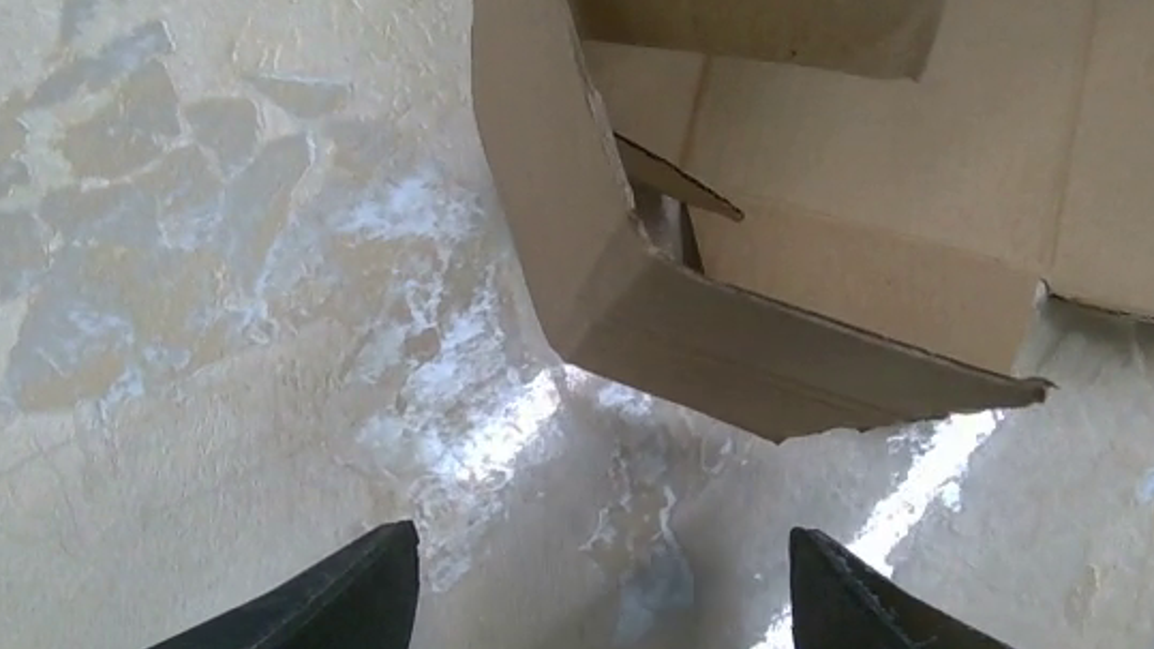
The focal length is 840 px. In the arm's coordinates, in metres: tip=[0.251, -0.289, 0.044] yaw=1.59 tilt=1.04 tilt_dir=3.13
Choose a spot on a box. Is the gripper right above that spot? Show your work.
Box: pixel (925, 108)
Spot straight below the gripper: (600, 552)
Gap right in the picture ≈ 0.078 m
Gap up in the picture ≈ 0.106 m
Picture right, in the arm's axes = (cos(yaw), sin(yaw)) = (cos(1.59), sin(1.59)) = (-0.019, 1.000)
Picture up, in the arm's axes = (-sin(yaw), cos(yaw)) = (-1.000, -0.019)
Move = gap right × picture right + gap up × picture up = 0.078 × (-0.019, 1.000) + 0.106 × (-1.000, -0.019) = (-0.107, 0.076) m
Target = tip + move = (0.251, -0.289) + (-0.107, 0.076) = (0.144, -0.213) m
Length of the move = √((-0.107)² + 0.076²) = 0.131 m
Lined up (within 0.02 m)? 0.131 ≥ 0.02, so no
